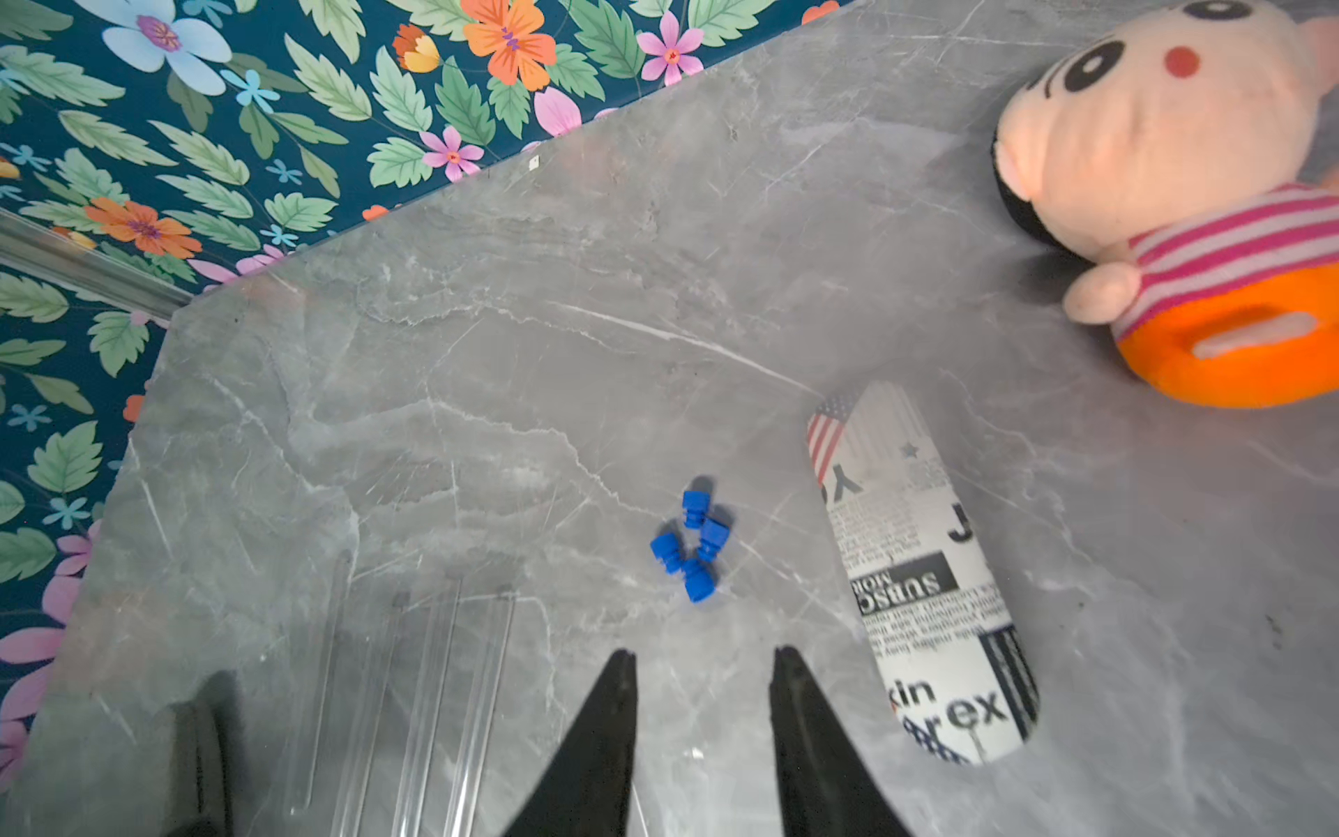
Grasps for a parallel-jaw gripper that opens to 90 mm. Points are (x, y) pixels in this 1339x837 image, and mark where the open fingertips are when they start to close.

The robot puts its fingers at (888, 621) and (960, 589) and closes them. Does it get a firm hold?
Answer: No

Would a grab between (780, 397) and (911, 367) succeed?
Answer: No

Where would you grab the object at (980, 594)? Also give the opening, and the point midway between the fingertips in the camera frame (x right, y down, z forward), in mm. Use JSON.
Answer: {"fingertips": [[824, 573], [986, 528]], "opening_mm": 79, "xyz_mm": [106, 67, 234]}

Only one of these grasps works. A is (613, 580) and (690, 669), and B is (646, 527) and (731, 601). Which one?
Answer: B

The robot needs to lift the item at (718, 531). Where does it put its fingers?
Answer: [[662, 509], [735, 600]]

